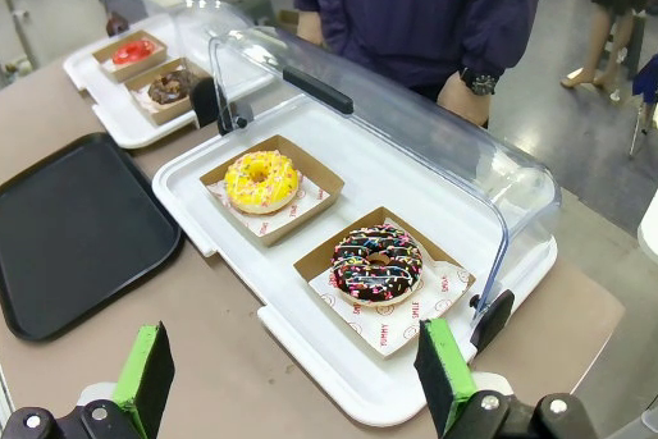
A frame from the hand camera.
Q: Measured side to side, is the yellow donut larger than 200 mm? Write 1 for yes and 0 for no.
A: 0
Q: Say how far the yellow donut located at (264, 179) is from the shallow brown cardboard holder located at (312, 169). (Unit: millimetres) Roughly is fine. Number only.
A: 65
